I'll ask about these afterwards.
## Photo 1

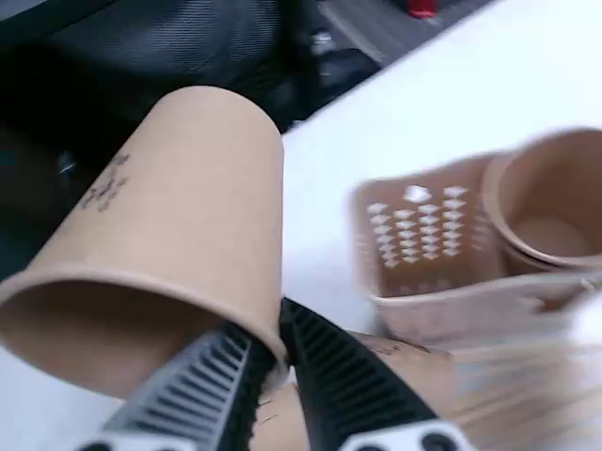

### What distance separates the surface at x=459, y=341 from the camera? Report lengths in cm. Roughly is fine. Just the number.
33

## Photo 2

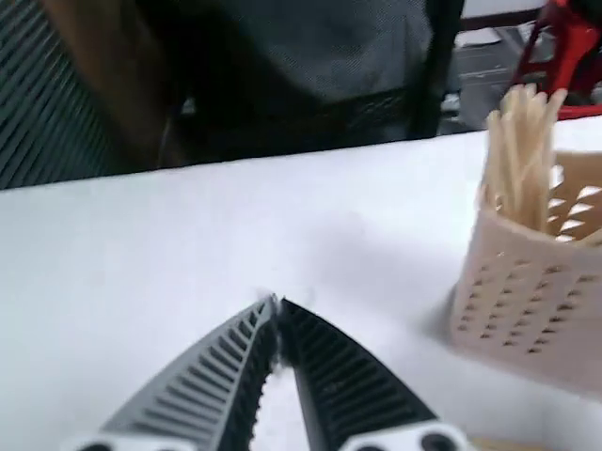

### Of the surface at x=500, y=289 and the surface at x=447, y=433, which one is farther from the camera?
surface at x=500, y=289

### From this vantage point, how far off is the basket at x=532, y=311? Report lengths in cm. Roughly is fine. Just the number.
26

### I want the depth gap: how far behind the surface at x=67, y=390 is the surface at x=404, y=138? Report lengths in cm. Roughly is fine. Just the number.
45

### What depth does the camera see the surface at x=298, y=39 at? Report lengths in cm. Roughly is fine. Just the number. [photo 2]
63

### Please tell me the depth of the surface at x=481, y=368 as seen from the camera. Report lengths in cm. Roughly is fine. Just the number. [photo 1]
32

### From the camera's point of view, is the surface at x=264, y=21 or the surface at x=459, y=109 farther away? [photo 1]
surface at x=264, y=21

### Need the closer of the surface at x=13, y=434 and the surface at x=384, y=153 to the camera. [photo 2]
surface at x=13, y=434

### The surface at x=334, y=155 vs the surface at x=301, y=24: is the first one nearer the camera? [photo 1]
Yep

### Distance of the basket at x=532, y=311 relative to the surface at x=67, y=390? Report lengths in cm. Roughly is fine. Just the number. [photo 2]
35

